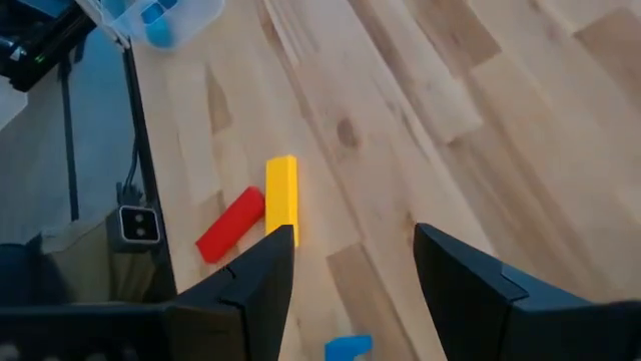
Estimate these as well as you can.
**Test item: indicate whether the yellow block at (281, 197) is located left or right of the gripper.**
Left.

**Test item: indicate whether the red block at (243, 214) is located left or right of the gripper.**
Left.

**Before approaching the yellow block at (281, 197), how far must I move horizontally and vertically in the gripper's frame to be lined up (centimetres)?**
5.5 centimetres left and 7.1 centimetres down.

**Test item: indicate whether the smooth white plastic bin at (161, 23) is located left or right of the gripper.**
Left.

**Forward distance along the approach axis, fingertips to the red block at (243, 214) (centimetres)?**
About 20.6 centimetres.

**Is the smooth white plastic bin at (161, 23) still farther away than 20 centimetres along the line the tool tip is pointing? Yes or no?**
Yes.

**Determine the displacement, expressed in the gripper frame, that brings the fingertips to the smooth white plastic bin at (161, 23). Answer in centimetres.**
22.7 centimetres left, 10.0 centimetres up and 37.0 centimetres forward.

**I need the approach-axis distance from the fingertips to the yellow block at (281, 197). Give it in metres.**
About 0.198 metres.

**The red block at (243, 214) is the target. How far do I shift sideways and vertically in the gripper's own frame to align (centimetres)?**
9.7 centimetres left and 9.4 centimetres down.

